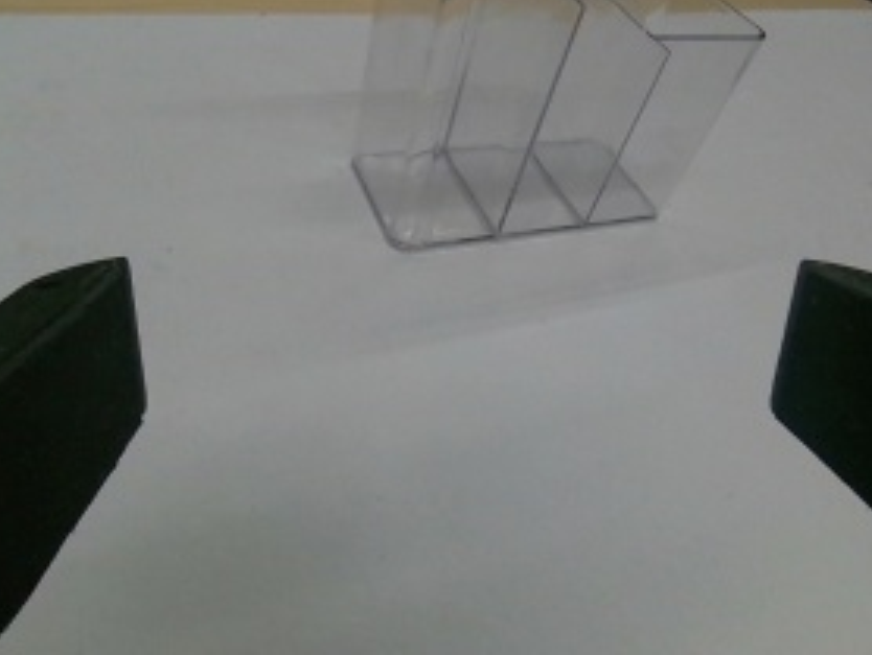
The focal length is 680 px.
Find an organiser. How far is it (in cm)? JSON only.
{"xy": [559, 51], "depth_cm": 22.2}
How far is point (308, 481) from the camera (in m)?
0.186
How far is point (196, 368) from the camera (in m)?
0.204
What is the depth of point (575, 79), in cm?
23.2
